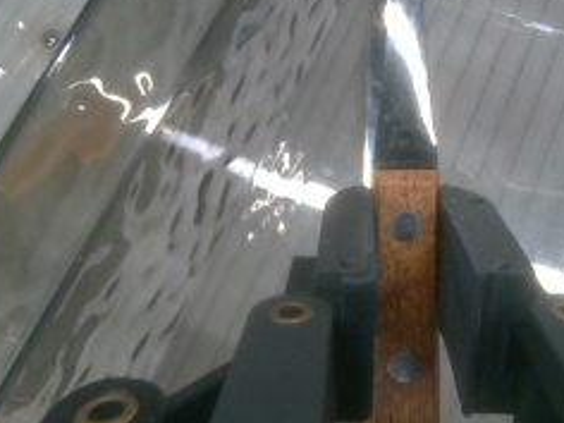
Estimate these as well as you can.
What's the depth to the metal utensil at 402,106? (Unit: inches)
Depth: 3.3 in.

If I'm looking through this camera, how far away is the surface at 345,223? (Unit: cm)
Around 8.4 cm.

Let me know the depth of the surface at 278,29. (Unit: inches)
Close to 8.2 in.

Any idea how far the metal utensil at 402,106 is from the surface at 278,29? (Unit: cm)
Close to 13.6 cm.

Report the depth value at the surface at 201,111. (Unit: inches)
It's 7.7 in away.

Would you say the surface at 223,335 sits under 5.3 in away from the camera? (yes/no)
no

